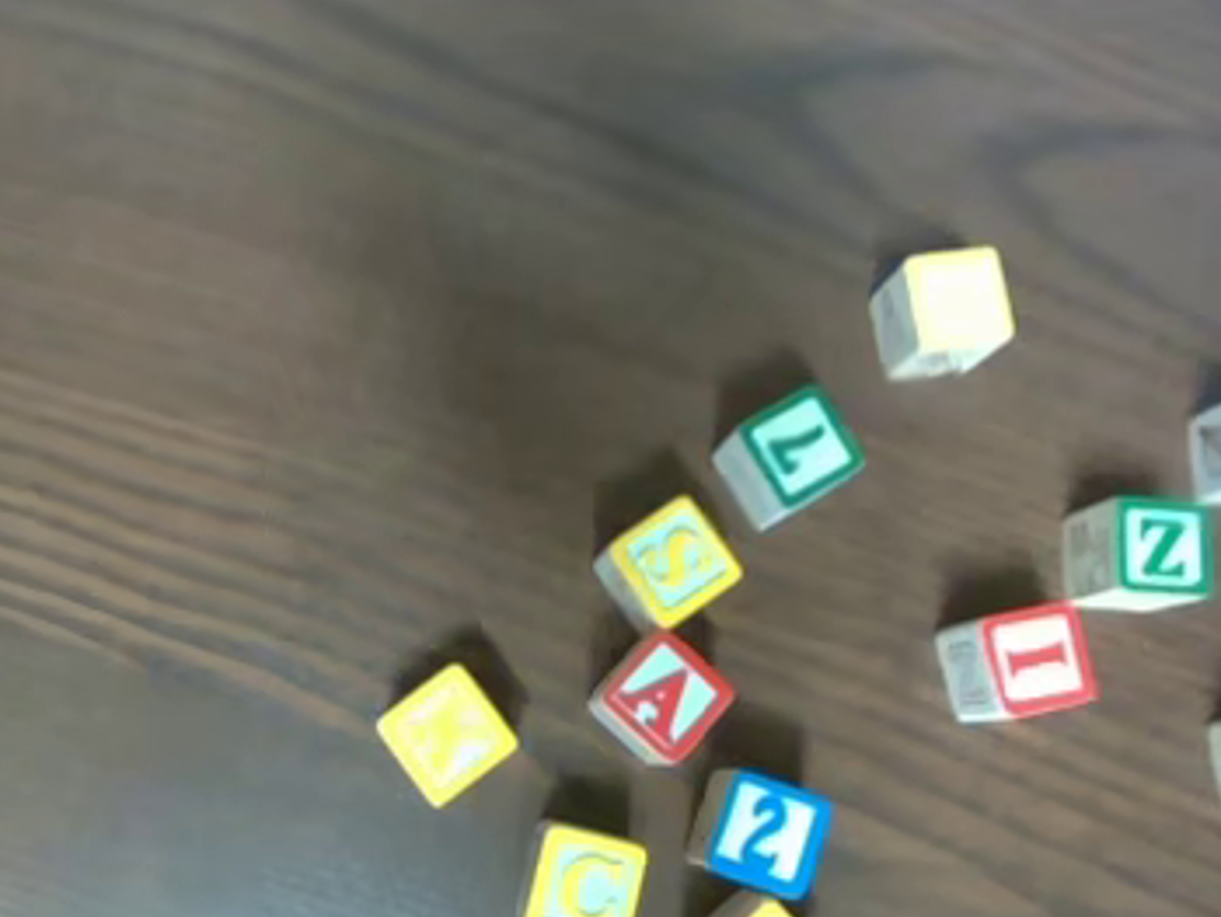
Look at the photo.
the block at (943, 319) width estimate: 4.1 cm
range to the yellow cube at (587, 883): 32.1 cm
